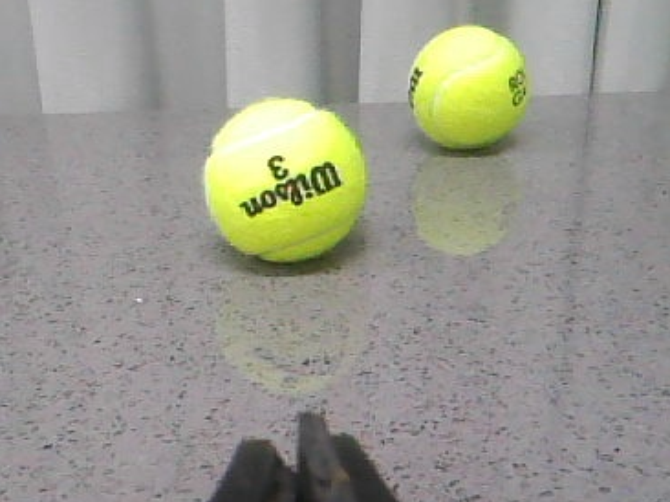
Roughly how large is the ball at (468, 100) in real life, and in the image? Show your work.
True span: about 6.8 cm
Opposite edges: (468, 26), (468, 149)
Span in the image = 149 - 26 = 123 px
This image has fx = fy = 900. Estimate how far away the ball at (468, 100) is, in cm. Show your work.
Depth = focal length * true span / span in the image = 900 * 6.8 / 123 = 49.8 cm
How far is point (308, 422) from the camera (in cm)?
12.9
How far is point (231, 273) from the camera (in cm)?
38.8
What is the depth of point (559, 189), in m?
0.461
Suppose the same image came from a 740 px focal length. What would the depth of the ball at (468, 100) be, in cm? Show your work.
Depth = focal length * true span / span in the image = 740 * 6.8 / 123 = 40.9 cm
